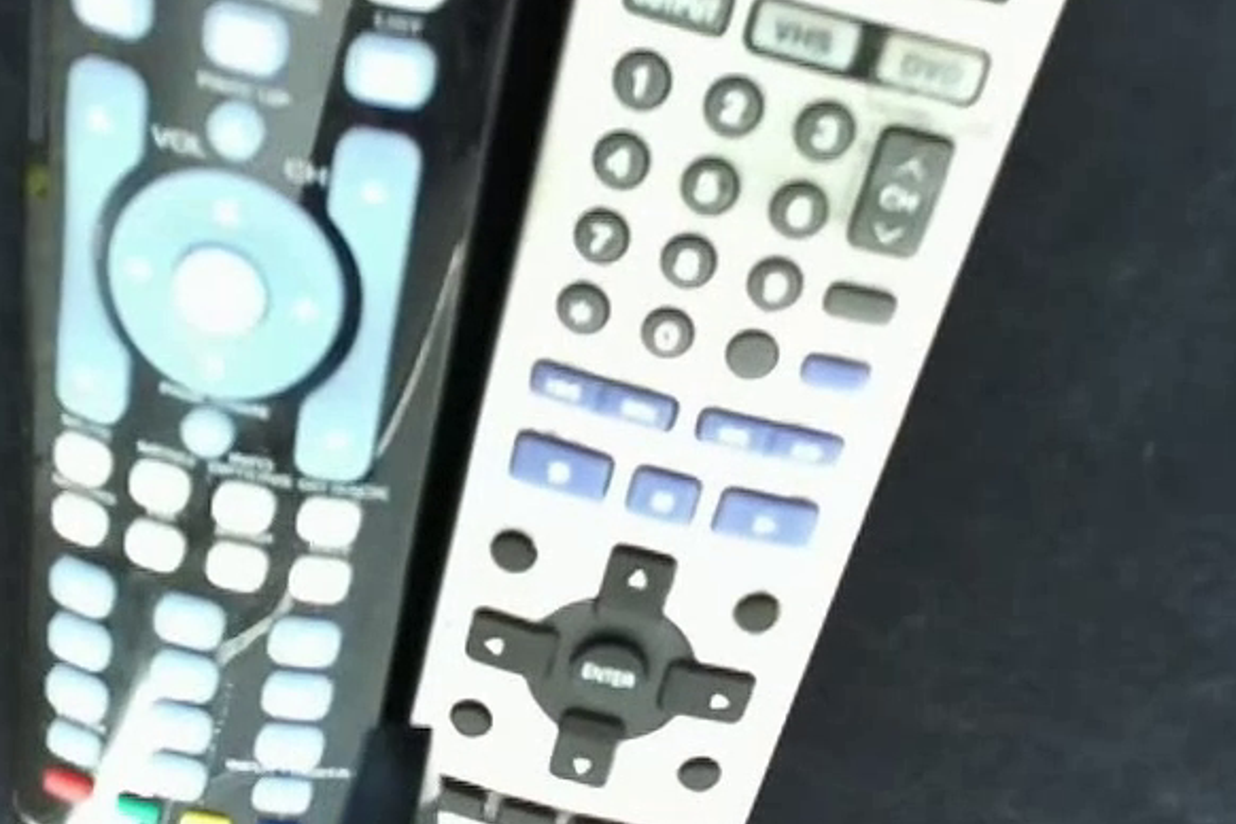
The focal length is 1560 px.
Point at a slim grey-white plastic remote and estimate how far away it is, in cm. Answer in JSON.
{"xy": [714, 374], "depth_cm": 18.8}
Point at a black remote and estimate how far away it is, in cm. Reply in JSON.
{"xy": [221, 292], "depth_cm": 16.7}
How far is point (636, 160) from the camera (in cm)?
17.3
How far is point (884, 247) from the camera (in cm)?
17.8
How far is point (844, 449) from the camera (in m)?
0.19
